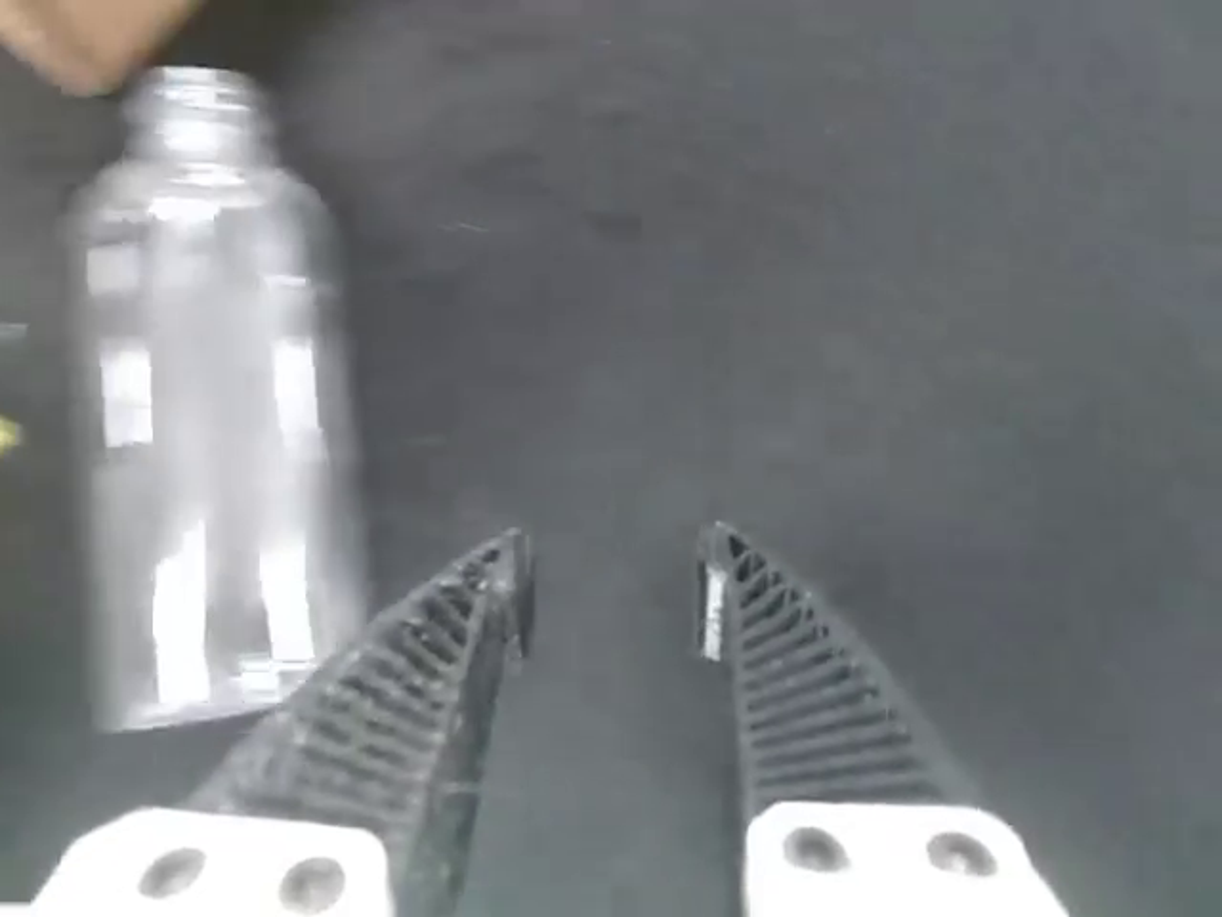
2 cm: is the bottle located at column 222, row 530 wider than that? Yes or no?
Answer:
yes
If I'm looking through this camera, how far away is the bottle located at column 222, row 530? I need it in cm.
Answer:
The range from the camera to the bottle located at column 222, row 530 is 16.8 cm.
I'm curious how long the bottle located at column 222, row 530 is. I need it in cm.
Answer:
In real life, the bottle located at column 222, row 530 is about 13.1 cm long.
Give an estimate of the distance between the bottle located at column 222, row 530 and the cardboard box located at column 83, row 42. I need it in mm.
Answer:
From the bottle located at column 222, row 530 to the cardboard box located at column 83, row 42 it is 98 mm.
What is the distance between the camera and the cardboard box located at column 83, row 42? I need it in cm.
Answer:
The z-distance from the camera to the cardboard box located at column 83, row 42 is 16.8 cm.
